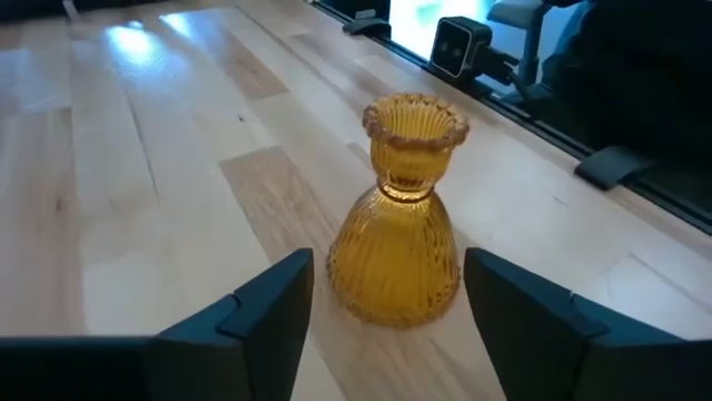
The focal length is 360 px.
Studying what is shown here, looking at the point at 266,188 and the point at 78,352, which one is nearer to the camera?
the point at 78,352

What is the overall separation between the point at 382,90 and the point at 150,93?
226mm

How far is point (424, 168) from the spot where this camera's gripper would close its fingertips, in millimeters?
46

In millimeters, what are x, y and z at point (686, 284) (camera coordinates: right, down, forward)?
(185, 45, 201)

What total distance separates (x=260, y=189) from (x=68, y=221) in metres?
0.12

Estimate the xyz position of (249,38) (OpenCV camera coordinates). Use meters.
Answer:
(-0.139, -0.211, 0.457)

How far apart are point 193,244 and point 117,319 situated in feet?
0.18

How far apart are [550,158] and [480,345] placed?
0.583 ft

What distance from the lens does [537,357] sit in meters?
0.07

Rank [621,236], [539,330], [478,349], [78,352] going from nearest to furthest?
1. [78,352]
2. [539,330]
3. [478,349]
4. [621,236]

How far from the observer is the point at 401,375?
0.16 metres

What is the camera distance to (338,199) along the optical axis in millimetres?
245

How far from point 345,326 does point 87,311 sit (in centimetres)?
13.2

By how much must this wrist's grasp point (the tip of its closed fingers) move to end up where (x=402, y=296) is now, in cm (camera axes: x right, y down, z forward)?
(1.0, 2.4, 5.9)

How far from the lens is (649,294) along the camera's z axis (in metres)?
0.20

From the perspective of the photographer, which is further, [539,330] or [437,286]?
[437,286]

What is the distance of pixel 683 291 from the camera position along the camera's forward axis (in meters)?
0.20

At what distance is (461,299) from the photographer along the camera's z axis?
0.627 feet

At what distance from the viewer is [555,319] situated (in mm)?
65

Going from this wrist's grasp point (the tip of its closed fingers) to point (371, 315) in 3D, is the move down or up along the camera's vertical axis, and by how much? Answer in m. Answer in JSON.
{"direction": "down", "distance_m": 0.036}

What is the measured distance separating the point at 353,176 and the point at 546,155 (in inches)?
6.17

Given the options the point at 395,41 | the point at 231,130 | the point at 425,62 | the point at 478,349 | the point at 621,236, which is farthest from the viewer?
the point at 395,41

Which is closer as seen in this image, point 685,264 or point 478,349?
point 478,349

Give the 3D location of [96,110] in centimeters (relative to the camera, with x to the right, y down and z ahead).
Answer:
(-23.7, -8.4, 32.2)

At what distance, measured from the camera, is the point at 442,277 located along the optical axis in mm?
172

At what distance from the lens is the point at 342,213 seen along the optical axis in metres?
0.24

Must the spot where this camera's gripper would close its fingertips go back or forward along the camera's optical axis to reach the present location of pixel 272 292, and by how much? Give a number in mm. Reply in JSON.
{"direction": "back", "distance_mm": 34}
